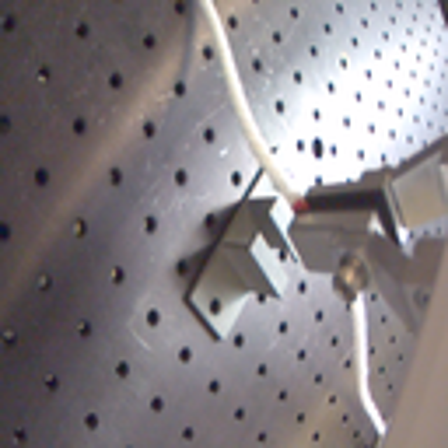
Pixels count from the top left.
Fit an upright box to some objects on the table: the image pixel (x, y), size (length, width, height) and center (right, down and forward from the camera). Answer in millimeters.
1. grey metal bracket: [246, 257], [70, 34, 29], [17, 15, 195] mm

